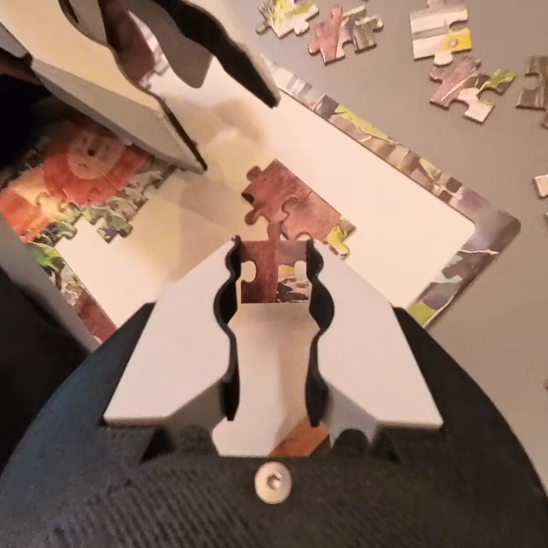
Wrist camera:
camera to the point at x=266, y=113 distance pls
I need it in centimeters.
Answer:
approx. 20.3 centimeters
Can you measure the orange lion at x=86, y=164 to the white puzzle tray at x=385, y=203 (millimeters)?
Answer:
approx. 216 millimeters
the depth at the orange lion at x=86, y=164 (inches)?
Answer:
approx. 9.1 inches
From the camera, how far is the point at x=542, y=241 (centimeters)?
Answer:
approx. 15.3 centimeters
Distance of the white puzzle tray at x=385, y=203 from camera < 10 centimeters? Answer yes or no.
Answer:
no
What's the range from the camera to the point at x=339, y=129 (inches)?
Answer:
approx. 7.4 inches
